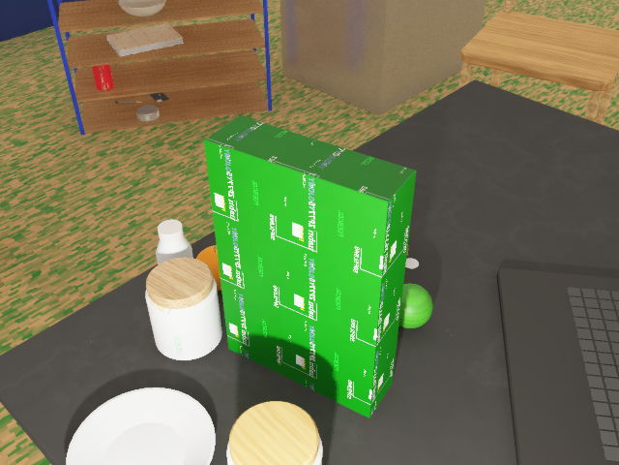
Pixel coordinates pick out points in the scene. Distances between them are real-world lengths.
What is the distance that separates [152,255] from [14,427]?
0.631 m

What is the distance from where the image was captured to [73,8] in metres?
2.449

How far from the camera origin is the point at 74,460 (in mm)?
682

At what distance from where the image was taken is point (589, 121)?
50.03 inches

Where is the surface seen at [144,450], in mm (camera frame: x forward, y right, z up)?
(708, -176, -233)

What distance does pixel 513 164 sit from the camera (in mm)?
1154

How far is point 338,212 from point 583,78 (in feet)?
4.929

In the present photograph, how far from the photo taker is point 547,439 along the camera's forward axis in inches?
27.86

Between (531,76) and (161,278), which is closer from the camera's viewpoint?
(161,278)

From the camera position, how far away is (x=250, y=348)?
31.39 inches

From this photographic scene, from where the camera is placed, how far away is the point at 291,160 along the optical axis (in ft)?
1.999

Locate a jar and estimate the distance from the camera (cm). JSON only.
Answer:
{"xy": [184, 308], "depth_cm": 75.8}

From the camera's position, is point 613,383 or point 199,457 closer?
point 199,457

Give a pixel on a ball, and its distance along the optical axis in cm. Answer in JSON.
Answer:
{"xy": [415, 306], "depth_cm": 81.5}

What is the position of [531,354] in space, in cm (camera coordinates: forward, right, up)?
(80.1, 26.8, -14.7)

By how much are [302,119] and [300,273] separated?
1.995 meters

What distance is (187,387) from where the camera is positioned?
0.779m

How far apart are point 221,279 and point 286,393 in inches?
6.06
